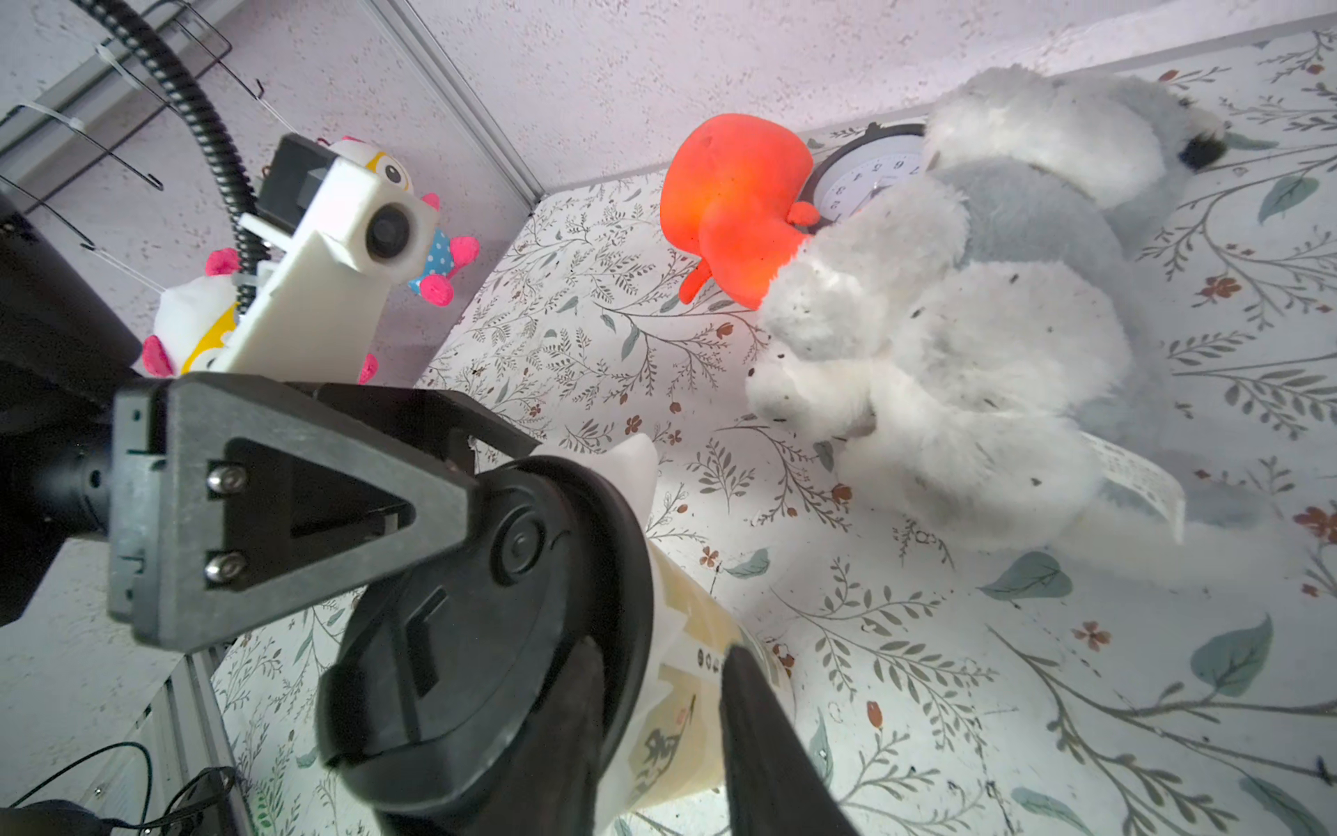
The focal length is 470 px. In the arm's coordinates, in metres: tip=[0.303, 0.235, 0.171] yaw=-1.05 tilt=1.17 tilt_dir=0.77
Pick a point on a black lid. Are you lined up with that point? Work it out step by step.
Black lid: pixel (462, 637)
Where the gripper would land if lowered straight down: (847, 738)
Error right in the picture ≈ -0.049 m
Error up in the picture ≈ 0.009 m
Picture right, in the arm's axes = (cos(yaw), sin(yaw)) = (cos(-1.05), sin(-1.05)) = (0.498, -0.867)
Picture up, in the arm's axes = (-sin(yaw), cos(yaw)) = (0.867, 0.498)
Move = error right × picture right + error up × picture up = -0.049 × (0.498, -0.867) + 0.009 × (0.867, 0.498) = (-0.017, 0.047) m
Target = tip + move = (0.303, 0.235) + (-0.017, 0.047) = (0.286, 0.282) m
Distance to move = √((-0.017)² + 0.047²) = 0.050 m
Lined up (within 0.02 m)? 0.050 ≥ 0.02, so no
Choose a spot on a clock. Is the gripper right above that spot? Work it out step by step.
Clock: pixel (870, 164)
Where the gripper would land if lowered straight down: (847, 738)
Error right in the picture ≈ 0.098 m
Error up in the picture ≈ 0.343 m
Picture right, in the arm's axes = (cos(yaw), sin(yaw)) = (cos(-1.05), sin(-1.05)) = (0.498, -0.867)
Picture up, in the arm's axes = (-sin(yaw), cos(yaw)) = (0.867, 0.498)
Move = error right × picture right + error up × picture up = 0.098 × (0.498, -0.867) + 0.343 × (0.867, 0.498) = (0.346, 0.086) m
Target = tip + move = (0.303, 0.235) + (0.346, 0.086) = (0.649, 0.321) m
Distance to move = √(0.346² + 0.086²) = 0.357 m
Lined up (within 0.02 m)? 0.357 ≥ 0.02, so no
